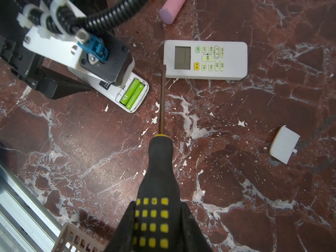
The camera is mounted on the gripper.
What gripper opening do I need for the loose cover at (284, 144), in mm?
The span of the loose cover at (284, 144) from edge to edge is 42 mm.
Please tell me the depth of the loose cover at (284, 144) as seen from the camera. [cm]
Looking through the camera, the loose cover at (284, 144) is about 22.4 cm away.
